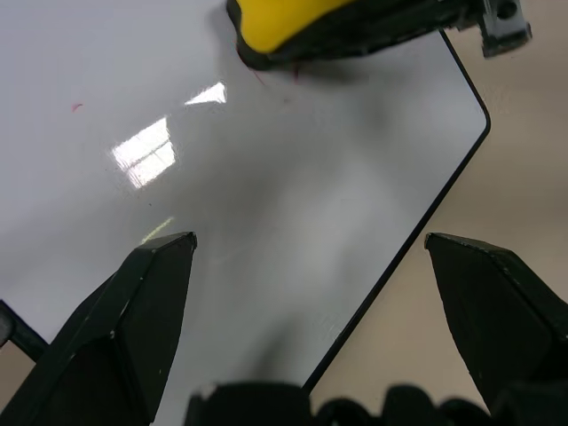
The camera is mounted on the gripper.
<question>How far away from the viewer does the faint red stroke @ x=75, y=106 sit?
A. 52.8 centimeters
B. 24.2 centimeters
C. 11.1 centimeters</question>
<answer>C</answer>
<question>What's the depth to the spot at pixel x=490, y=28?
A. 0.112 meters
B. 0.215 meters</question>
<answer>A</answer>
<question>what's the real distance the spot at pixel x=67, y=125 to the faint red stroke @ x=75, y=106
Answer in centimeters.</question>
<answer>0.7 centimeters</answer>
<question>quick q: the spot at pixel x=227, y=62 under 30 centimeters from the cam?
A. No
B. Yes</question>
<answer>B</answer>
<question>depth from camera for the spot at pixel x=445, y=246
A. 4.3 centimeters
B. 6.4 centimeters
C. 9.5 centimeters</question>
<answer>C</answer>
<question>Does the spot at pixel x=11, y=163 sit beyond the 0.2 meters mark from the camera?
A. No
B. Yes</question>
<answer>A</answer>
